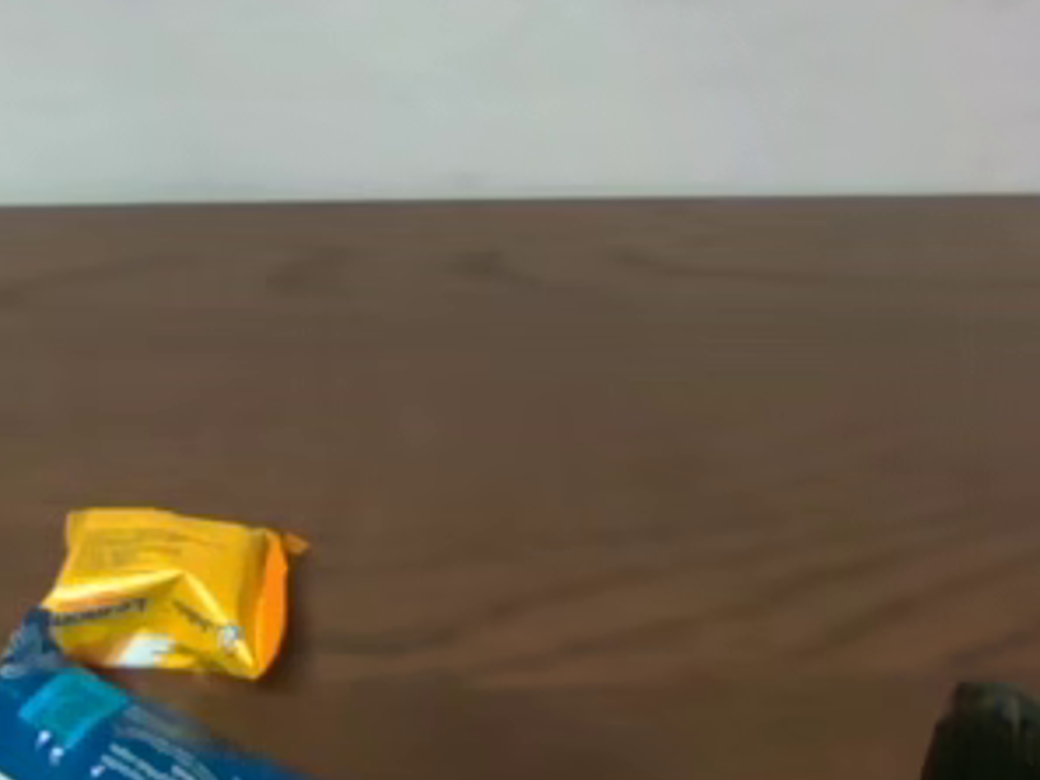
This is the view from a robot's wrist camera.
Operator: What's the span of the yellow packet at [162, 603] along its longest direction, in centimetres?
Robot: Around 6.2 cm long.
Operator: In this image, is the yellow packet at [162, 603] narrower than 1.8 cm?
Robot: No
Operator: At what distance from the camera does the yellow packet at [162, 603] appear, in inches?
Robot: That's 12.2 in.
